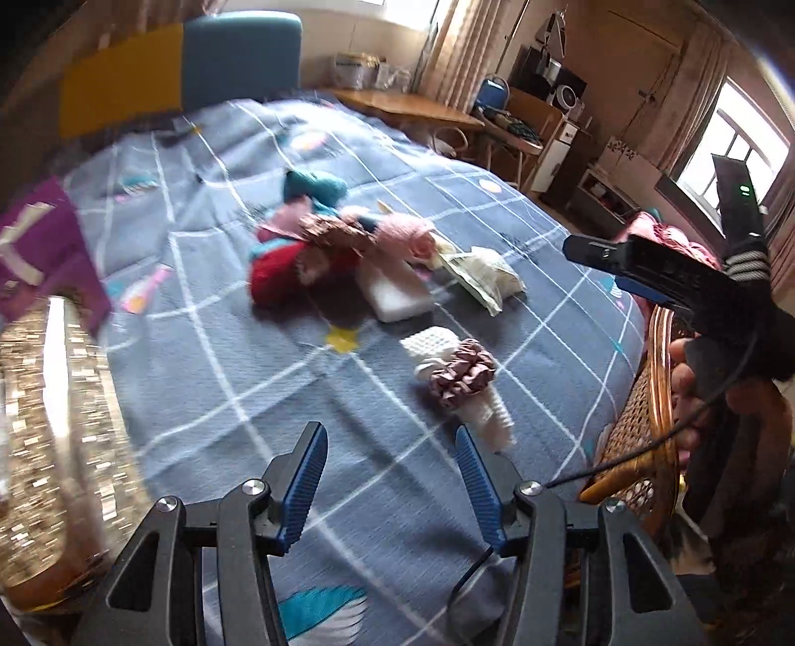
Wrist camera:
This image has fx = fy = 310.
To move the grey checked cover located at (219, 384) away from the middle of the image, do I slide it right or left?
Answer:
left
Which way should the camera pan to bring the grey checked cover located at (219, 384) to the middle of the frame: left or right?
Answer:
left
